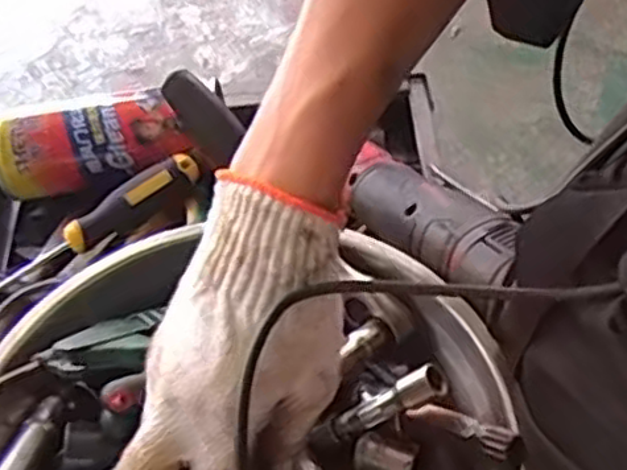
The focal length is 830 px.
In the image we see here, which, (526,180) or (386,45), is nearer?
(386,45)

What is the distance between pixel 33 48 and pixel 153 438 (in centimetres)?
232.7

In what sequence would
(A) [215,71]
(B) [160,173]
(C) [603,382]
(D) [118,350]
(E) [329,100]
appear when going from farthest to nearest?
(A) [215,71] → (B) [160,173] → (D) [118,350] → (E) [329,100] → (C) [603,382]

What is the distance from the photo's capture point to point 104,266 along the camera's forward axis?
0.46 meters

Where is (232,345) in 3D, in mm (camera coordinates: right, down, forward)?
(-31, 42, 320)

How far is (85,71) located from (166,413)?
68.55 inches

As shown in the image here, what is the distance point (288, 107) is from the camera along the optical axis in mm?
340

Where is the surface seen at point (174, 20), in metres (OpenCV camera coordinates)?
(-0.349, -0.540, 2.096)

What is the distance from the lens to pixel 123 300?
0.48 meters

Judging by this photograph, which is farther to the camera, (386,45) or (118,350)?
(118,350)

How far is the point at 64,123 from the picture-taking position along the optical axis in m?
0.57

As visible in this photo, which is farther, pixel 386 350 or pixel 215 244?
pixel 386 350

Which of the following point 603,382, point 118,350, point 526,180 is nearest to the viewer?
point 603,382

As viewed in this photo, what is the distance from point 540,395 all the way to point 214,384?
0.13 m

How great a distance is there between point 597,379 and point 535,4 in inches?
5.82

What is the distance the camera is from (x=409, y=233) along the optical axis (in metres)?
0.47

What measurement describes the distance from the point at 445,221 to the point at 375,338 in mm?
77

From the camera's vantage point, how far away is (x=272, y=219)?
1.083ft

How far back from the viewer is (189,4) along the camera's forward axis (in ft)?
7.03

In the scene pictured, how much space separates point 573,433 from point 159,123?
1.147ft

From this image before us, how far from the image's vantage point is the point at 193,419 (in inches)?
12.93

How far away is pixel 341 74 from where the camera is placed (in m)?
0.33

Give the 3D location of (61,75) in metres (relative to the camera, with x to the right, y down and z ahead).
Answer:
(-0.589, -0.372, 1.947)
